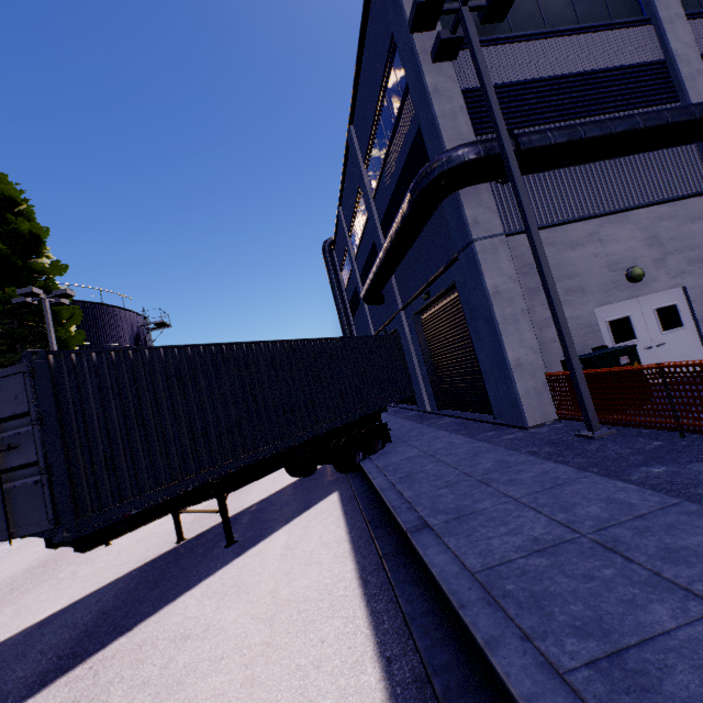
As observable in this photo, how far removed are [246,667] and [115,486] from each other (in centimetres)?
301

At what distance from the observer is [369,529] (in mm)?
5535

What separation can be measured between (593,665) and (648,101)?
14.8 m

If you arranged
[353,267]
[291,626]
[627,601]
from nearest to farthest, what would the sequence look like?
1. [627,601]
2. [291,626]
3. [353,267]

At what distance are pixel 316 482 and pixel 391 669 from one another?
22.3 feet

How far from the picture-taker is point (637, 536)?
11.0ft

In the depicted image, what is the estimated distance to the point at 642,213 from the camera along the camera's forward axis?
1021cm

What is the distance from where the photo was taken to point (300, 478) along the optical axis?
34.5 feet

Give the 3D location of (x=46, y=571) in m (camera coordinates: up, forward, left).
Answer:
(-4.89, 7.80, 6.76)

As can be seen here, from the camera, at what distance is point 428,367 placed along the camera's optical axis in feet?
52.3

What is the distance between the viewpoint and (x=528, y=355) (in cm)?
909

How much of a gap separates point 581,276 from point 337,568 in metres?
9.67

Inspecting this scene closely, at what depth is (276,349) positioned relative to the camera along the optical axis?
8133mm

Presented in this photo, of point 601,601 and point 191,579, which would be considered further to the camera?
point 191,579

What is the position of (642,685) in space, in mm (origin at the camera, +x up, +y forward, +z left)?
(-1920, 2018, -1668)

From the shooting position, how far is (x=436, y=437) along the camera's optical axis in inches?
395

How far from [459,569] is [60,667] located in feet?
15.6

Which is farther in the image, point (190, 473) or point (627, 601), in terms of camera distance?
point (190, 473)

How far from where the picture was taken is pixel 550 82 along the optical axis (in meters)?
10.4

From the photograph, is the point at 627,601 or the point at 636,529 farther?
the point at 636,529

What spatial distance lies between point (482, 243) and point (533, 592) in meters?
8.26

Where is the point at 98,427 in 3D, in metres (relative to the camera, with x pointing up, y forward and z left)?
(-1.07, 4.94, 3.56)

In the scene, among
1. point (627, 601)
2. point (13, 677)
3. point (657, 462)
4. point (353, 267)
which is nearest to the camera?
point (627, 601)
